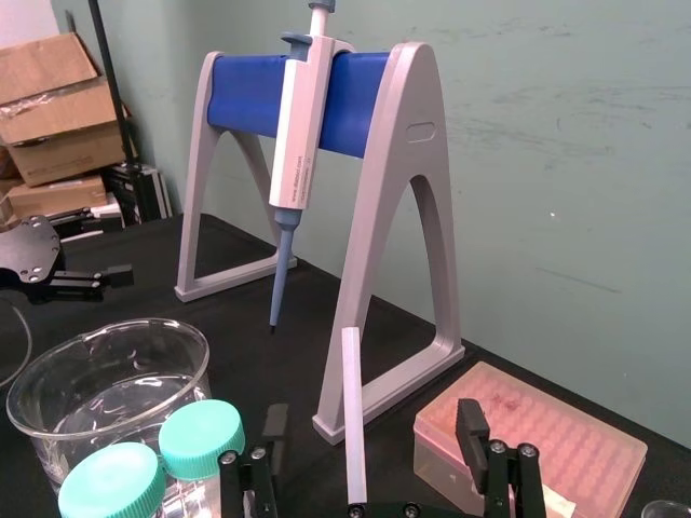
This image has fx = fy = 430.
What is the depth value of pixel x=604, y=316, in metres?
0.588 metres

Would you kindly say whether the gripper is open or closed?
It is open.

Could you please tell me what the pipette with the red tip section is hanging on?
The pipette's lower section is blue, not red; it hangs on a blue and grey stand.

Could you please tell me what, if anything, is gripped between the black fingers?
Nothing appears to be gripped.

